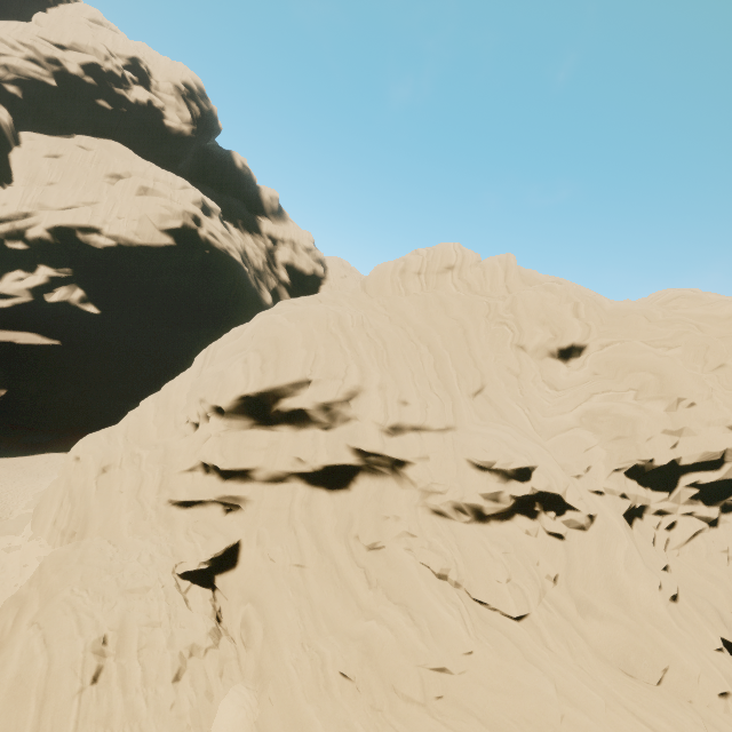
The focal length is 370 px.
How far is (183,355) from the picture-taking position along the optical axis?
60.9 m

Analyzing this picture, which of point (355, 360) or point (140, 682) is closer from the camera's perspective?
point (140, 682)

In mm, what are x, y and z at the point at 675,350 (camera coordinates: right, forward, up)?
(19165, 22672, 956)

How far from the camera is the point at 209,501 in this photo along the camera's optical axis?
2422 cm

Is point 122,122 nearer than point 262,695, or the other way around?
point 262,695

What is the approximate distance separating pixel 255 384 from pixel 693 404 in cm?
2508

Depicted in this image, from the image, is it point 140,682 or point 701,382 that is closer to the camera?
point 140,682

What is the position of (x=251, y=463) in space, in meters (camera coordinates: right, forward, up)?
(-7.21, 22.95, -6.13)

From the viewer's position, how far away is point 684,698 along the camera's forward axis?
14969 millimetres

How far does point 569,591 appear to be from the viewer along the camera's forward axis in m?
18.8

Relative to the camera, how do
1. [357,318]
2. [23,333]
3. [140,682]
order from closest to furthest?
[140,682] → [357,318] → [23,333]

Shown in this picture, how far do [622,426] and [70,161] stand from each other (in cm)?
7146

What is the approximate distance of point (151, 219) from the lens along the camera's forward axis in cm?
5197

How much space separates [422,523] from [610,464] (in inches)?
427

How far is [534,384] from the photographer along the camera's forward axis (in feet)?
86.6

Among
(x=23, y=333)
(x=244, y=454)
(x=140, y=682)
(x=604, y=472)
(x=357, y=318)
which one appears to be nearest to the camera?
(x=140, y=682)

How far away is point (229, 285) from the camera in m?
63.9

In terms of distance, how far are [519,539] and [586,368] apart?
12.9 meters

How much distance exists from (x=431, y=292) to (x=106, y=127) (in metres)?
64.3

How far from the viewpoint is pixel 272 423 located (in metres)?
23.6

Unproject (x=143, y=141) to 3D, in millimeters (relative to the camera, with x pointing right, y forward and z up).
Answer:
(-39090, 64312, 39492)

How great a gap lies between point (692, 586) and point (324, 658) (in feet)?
60.2

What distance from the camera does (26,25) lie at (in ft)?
176
